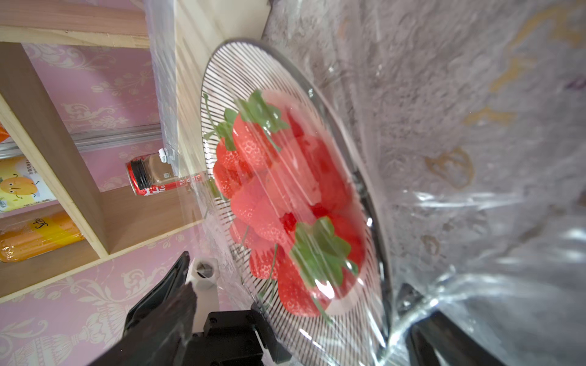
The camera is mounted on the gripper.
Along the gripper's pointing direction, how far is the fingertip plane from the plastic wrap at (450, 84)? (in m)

0.016 metres

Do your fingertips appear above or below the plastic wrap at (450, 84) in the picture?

below

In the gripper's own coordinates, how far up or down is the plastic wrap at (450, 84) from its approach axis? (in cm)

up 8.4 centimetres

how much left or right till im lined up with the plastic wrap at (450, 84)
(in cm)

right 5.4 centimetres

